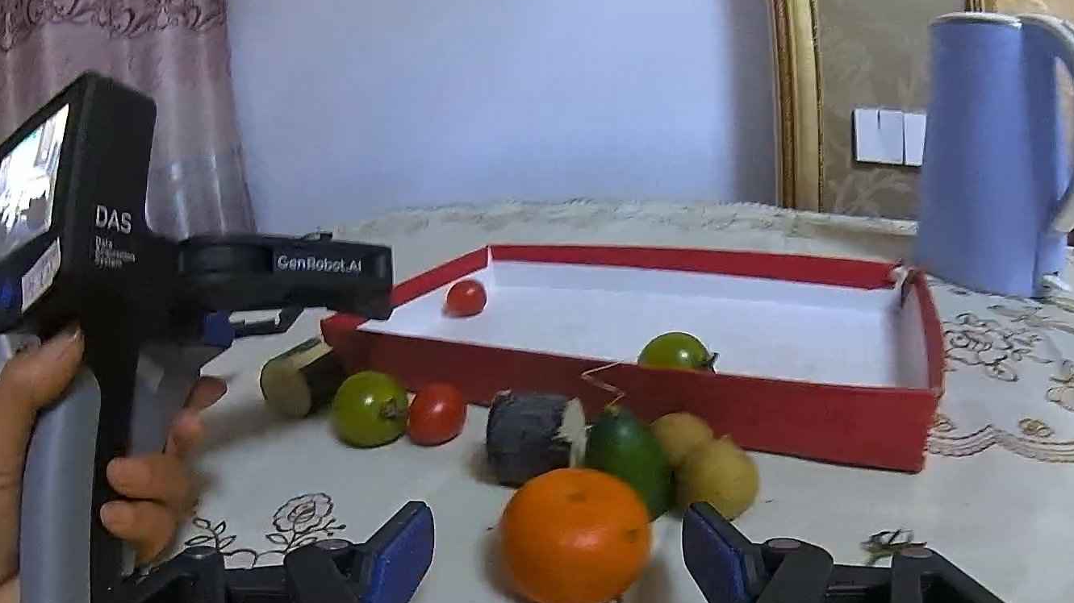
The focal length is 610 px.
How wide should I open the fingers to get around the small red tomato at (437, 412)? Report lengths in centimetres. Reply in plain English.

Maybe 2.6 cm.

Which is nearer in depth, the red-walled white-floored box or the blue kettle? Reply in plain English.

Should be the red-walled white-floored box.

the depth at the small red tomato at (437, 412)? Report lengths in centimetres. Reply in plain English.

Roughly 25.8 cm from the viewpoint.

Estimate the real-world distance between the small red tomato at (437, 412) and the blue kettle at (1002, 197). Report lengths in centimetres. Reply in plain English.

44.0 cm or so.

